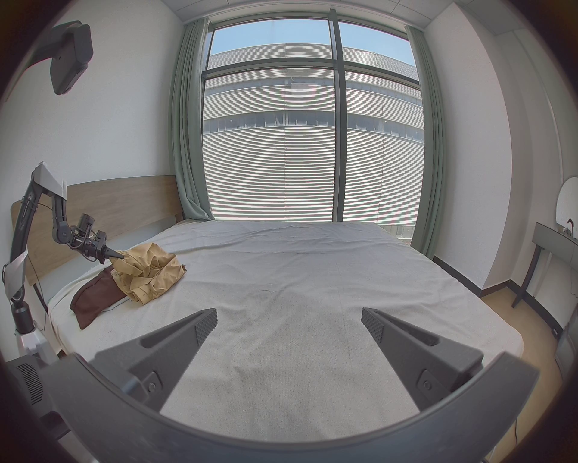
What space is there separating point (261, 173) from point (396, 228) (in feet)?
4.933

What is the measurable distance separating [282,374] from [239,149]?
161.1 cm

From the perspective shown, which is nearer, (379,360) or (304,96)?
(379,360)

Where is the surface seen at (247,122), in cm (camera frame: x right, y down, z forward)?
(-39.7, -104.0, 128.2)

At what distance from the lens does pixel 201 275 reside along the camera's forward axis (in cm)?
59.1

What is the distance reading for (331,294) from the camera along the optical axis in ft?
1.618

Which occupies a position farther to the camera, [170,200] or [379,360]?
[170,200]

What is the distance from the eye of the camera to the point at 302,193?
1.502 m

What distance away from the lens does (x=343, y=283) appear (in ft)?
1.812

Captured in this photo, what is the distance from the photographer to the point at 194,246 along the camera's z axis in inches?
33.49

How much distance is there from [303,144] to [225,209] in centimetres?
100.8

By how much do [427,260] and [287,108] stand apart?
1.647 metres

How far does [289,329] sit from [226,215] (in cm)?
139.9

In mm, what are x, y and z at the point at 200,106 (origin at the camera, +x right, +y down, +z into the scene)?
(-859, -1214, 1132)

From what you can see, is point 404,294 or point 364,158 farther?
point 364,158

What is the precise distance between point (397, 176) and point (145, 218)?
2.299 meters

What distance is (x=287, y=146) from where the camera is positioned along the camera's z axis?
1365mm

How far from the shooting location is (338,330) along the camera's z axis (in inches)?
13.86

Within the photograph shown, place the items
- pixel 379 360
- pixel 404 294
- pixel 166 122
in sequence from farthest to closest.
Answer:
pixel 166 122 → pixel 404 294 → pixel 379 360

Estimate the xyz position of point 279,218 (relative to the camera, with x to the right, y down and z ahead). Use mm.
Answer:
(-94, -130, 1568)

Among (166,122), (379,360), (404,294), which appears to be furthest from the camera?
(166,122)

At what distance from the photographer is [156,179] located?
1078 mm

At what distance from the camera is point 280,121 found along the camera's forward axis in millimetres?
1290
